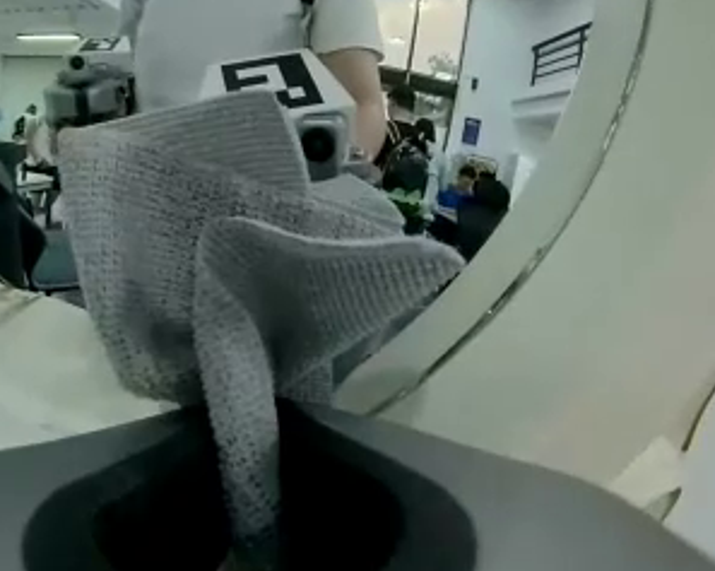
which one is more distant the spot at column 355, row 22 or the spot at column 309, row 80 the spot at column 355, row 22
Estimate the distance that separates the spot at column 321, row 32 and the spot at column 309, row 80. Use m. 0.350 metres
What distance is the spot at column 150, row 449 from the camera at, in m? 0.068 metres
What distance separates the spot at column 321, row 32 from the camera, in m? 0.442 metres
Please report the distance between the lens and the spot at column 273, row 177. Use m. 0.093 metres
